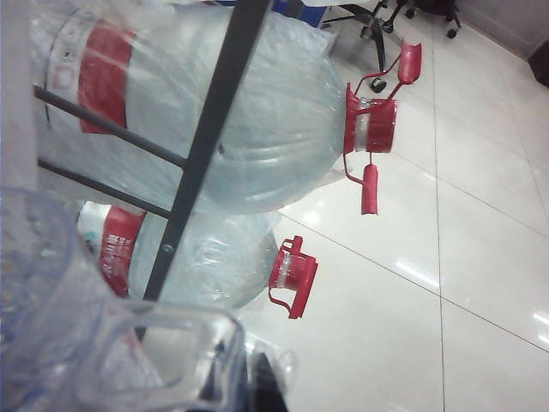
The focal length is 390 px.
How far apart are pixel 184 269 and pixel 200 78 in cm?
31.6

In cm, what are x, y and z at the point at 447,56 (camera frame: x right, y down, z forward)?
(109.6, -99.9, 259.3)

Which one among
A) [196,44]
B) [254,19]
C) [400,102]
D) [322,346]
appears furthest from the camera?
[400,102]

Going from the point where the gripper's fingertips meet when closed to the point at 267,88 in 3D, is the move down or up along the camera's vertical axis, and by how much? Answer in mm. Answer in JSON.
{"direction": "up", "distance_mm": 155}

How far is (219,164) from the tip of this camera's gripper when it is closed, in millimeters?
324

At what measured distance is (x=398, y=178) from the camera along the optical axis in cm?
147.3

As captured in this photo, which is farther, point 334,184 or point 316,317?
point 334,184

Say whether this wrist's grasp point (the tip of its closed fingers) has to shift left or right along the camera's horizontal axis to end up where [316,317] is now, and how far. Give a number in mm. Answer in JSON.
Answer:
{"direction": "right", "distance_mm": 96}

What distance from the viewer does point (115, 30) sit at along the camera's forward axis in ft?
1.35

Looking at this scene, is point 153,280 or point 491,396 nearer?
point 153,280

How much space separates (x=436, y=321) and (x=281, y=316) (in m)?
0.48

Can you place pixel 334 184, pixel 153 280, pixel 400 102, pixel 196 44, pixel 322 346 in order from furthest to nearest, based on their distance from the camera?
1. pixel 400 102
2. pixel 334 184
3. pixel 322 346
4. pixel 153 280
5. pixel 196 44

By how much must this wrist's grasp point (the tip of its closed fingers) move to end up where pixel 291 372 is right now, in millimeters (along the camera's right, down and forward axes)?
(29, 319, 750)

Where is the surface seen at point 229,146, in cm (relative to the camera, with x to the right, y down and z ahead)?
(-5.3, -6.1, 39.4)

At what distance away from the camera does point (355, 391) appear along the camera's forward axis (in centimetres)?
87.6

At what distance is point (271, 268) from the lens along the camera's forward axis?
0.69 m

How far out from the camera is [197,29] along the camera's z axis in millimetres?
397

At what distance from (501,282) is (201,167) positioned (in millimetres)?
1304

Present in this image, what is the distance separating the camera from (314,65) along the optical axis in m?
0.42

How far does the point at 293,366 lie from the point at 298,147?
0.60 meters

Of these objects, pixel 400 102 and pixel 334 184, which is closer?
pixel 334 184

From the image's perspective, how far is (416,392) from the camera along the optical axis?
3.068ft

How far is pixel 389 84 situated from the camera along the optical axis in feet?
6.43

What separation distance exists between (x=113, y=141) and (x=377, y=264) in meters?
0.90

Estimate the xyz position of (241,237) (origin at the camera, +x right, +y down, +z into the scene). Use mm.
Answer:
(-66, 49, 634)

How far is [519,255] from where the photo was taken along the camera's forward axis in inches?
57.85

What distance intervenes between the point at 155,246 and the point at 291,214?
1.912 feet
